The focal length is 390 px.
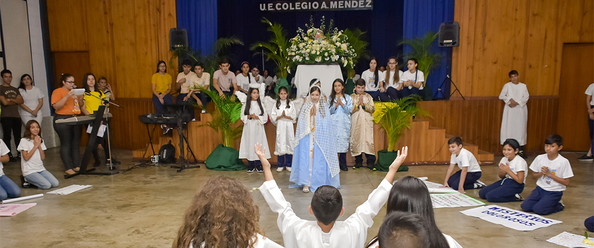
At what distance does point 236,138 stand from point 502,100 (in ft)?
15.9

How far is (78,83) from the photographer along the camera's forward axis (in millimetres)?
8625

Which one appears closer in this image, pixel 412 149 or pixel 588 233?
pixel 588 233

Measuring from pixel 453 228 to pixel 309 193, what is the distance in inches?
68.7

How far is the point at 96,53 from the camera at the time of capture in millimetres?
8133

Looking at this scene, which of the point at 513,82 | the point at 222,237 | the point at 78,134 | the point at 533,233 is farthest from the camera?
the point at 513,82

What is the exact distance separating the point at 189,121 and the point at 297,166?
7.67 feet

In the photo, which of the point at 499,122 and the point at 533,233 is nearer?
the point at 533,233

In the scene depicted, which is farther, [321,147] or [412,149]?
[412,149]

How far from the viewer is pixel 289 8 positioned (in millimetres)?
8422

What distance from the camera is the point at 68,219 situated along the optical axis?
3883 mm

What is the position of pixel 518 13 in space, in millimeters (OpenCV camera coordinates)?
(3988, -1996, 7102)

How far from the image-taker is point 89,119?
218 inches

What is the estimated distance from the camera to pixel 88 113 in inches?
238

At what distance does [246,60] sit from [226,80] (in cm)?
164

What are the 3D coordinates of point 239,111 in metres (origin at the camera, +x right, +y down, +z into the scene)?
(-0.91, -0.19, 6.24)

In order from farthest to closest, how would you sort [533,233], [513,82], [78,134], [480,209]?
[513,82] > [78,134] > [480,209] > [533,233]

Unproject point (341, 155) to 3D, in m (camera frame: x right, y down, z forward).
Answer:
(0.67, 0.47, 5.95)

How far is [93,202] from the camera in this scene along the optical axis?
14.5 feet

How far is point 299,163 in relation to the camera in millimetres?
4816

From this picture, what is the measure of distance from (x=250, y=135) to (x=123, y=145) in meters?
3.60

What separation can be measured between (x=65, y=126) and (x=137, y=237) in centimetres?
293

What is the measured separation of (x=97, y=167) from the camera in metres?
6.28
